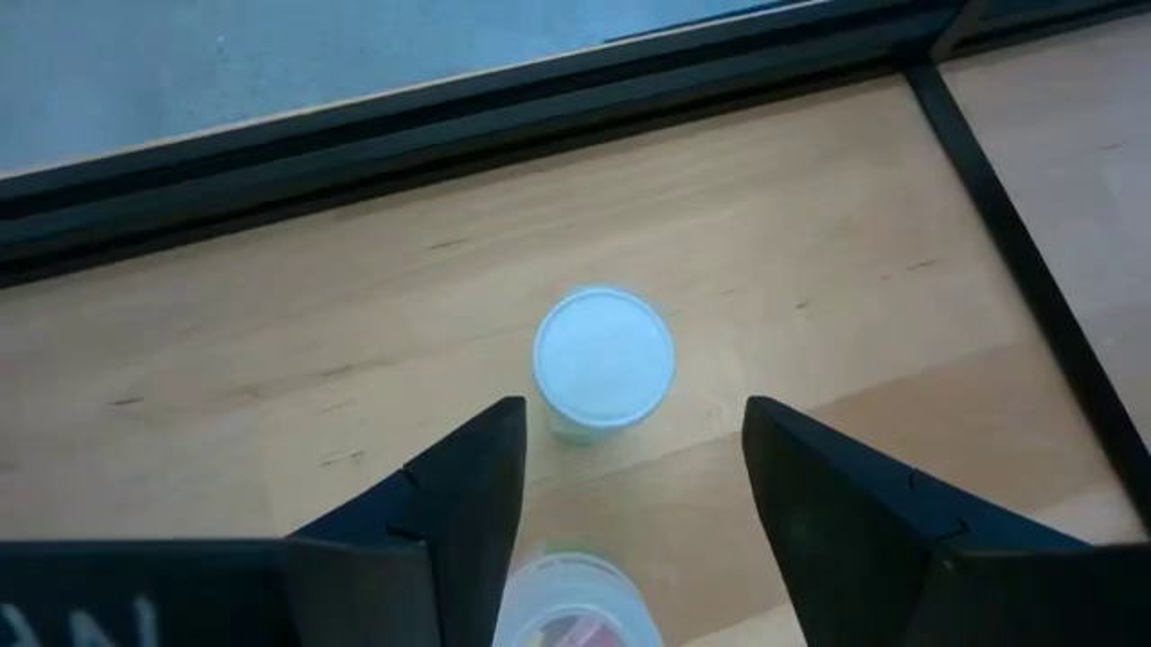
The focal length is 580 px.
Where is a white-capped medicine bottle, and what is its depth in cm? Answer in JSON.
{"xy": [605, 360], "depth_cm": 10.5}
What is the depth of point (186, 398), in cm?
16.0
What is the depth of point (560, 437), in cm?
16.3
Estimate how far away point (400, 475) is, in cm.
7.4
